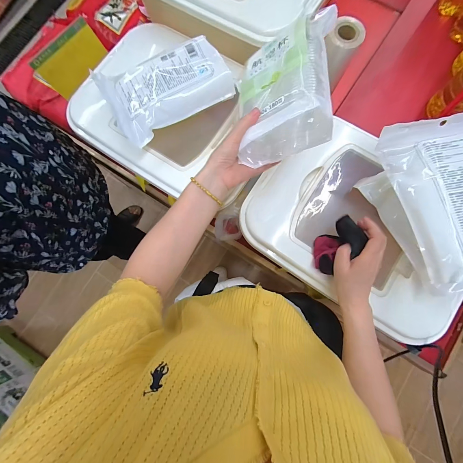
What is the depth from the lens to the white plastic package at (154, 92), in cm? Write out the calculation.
Edge pixels: (115, 124), (226, 64)
Actual size across the view ~ 25.3 cm
Apparent size = sqrt((226 - 115)**2 + (124 - 64)**2) = 126 px
Focal length ~ 240 px
Distance = focal length * actual size / apparent size = 240 * 25.3 / 126 = 48.2 cm
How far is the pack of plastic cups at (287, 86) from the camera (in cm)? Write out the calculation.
Edge pixels: (334, 5), (239, 162)
Actual size across the view ~ 28.8 cm
Apparent size = sqrt((334 - 239)**2 + (162 - 5)**2) = 184 px
Distance = focal length * actual size / apparent size = 240 * 28.8 / 184 = 37.6 cm
